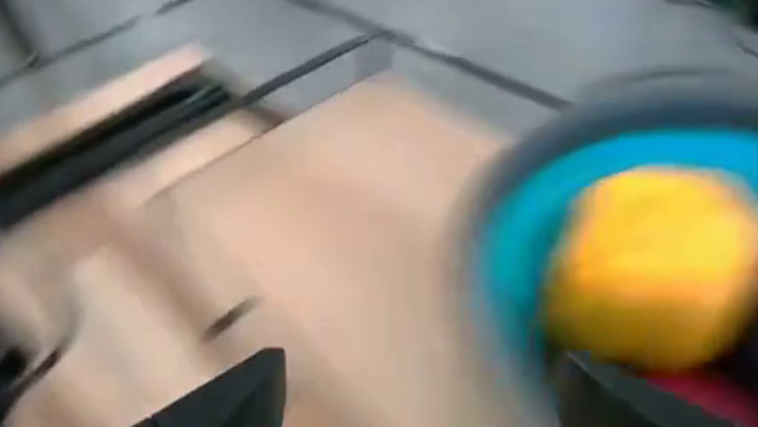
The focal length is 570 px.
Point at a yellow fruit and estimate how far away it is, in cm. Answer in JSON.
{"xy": [668, 248], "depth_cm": 20.6}
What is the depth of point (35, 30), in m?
2.681
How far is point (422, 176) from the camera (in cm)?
35.6
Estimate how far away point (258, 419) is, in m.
0.087
